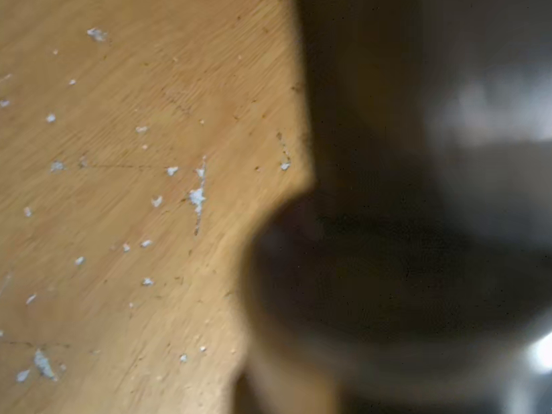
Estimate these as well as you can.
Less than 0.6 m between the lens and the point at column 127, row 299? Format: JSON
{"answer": true}
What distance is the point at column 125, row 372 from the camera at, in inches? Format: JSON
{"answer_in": 8.6}
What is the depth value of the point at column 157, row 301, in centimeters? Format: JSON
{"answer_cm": 23.5}
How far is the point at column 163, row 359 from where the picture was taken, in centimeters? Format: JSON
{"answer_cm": 22.6}
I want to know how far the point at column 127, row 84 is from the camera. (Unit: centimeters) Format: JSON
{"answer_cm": 26.5}
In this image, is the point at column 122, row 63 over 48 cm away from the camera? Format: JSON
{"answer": false}
